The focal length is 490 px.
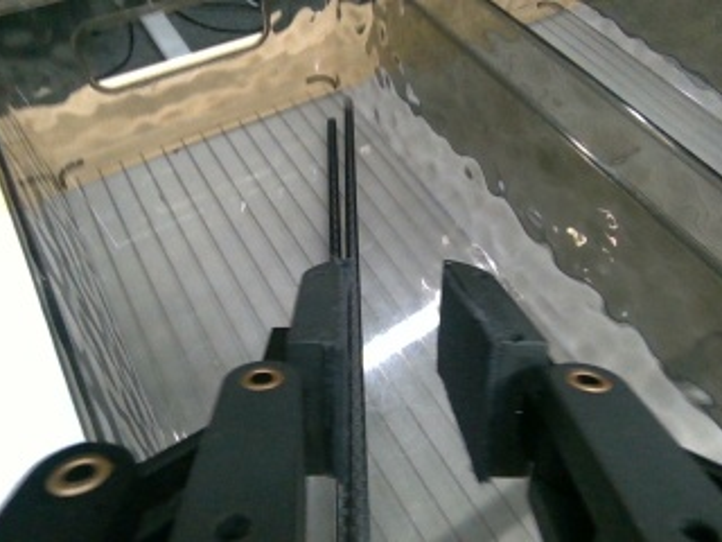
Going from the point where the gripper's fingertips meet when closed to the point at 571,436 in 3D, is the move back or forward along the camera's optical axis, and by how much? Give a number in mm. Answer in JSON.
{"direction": "back", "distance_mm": 52}

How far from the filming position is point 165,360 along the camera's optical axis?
186mm

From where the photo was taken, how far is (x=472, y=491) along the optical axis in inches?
6.56

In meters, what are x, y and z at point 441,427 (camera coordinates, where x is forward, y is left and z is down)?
(0.177, -0.029, 0.057)

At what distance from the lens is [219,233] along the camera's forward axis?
0.707 ft

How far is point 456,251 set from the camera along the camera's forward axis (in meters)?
0.218

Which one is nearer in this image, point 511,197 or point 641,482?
point 641,482

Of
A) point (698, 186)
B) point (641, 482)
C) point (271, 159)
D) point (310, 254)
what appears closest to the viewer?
point (641, 482)

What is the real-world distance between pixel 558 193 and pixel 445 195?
6.5cm

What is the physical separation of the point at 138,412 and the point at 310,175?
128 mm

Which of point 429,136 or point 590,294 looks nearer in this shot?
point 590,294

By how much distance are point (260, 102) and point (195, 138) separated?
0.040 metres

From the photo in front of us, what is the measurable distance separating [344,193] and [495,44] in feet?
0.293

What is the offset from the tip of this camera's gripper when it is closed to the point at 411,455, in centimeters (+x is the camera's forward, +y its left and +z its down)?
(5.8, -1.0, 5.7)

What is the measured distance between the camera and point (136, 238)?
0.214m

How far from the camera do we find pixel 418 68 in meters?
0.204

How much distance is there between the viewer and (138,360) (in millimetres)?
185

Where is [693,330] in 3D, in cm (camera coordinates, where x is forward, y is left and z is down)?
(14.4, -9.7, 1.8)

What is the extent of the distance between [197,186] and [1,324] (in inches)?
3.91

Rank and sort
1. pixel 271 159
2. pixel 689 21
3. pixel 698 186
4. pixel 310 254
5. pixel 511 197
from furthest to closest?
pixel 689 21 > pixel 271 159 > pixel 310 254 > pixel 511 197 > pixel 698 186

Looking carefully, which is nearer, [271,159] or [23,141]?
[23,141]

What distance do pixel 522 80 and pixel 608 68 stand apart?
0.473 ft

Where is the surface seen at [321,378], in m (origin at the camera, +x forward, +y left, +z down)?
(0.076, 0.006, 0.017)

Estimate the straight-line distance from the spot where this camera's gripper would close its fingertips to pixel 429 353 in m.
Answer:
0.085

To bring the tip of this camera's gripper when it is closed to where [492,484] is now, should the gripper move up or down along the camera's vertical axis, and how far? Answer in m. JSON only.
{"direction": "down", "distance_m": 0.066}

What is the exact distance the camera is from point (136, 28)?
0.669ft

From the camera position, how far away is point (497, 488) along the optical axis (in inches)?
6.62
